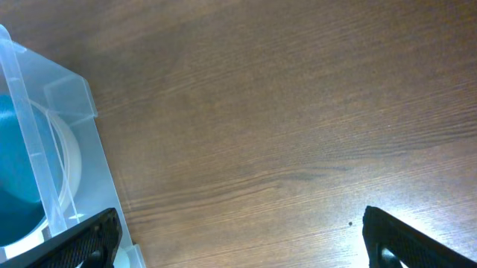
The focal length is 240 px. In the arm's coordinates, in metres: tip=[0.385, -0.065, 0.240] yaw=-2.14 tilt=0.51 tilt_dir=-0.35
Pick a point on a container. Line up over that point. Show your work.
Container: at (48, 92)
Where the gripper would land: (257, 169)
Gap right in the image ≈ -0.256 m
Gap up in the image ≈ 0.096 m
Image right, in the arm's axes = (cos(yaw), sin(yaw)) = (cos(-2.14), sin(-2.14)) = (-0.539, -0.842)
Image up, in the arm's axes = (-sin(yaw), cos(yaw)) = (0.842, -0.539)
Move = gap right * image right + gap up * image up = -0.256 * (-0.539, -0.842) + 0.096 * (0.842, -0.539) = (0.219, 0.164) m
Goal = tip + move = (0.385, -0.065) + (0.219, 0.164) = (0.604, 0.099) m
Length of the move = sqrt(0.219^2 + 0.164^2) = 0.274 m
Lined up to begin with (within 0.02 m)? 0.274 >= 0.02, so no
